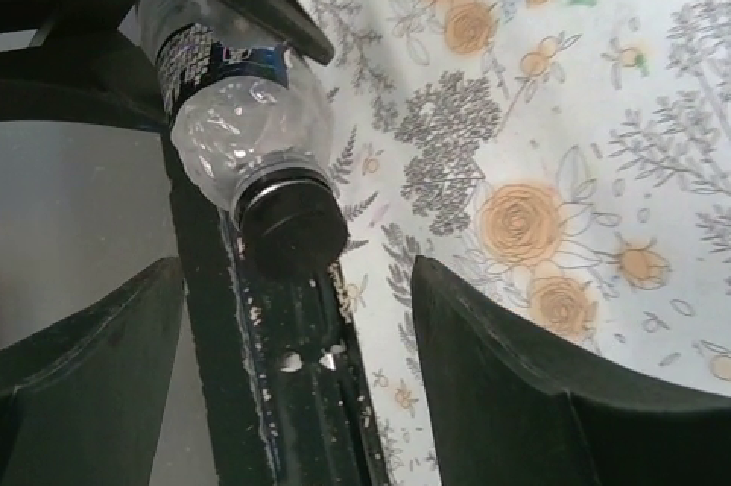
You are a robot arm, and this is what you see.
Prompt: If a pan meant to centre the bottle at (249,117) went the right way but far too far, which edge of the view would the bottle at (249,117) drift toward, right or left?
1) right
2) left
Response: 1) right

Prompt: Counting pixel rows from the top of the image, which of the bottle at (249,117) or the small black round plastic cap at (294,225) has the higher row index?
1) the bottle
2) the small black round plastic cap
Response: 2) the small black round plastic cap

